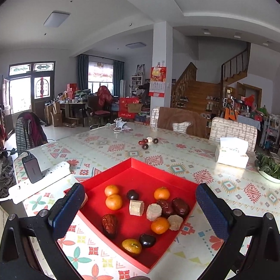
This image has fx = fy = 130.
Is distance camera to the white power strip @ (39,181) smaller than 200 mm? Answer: No
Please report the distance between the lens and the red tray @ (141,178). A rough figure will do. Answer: 14 in
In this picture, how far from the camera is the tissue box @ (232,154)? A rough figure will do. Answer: 17 in
